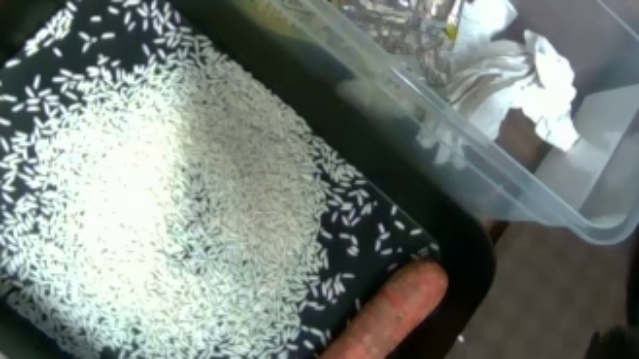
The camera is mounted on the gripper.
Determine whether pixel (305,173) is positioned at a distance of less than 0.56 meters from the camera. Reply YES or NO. YES
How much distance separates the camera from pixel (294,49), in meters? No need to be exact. That's 0.32 meters.
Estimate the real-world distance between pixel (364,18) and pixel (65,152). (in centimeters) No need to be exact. roughly 17 centimeters
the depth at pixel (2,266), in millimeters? About 296 millimeters.
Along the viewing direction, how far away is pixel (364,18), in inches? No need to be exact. I'd estimate 13 inches.
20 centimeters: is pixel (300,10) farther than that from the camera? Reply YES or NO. YES
